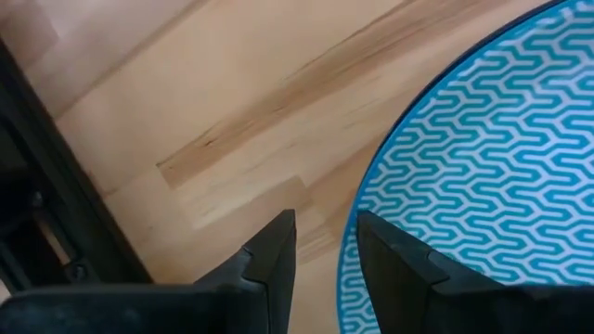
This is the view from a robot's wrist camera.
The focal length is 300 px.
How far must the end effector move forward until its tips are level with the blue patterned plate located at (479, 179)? 23 millimetres.
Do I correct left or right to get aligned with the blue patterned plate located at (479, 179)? Right.
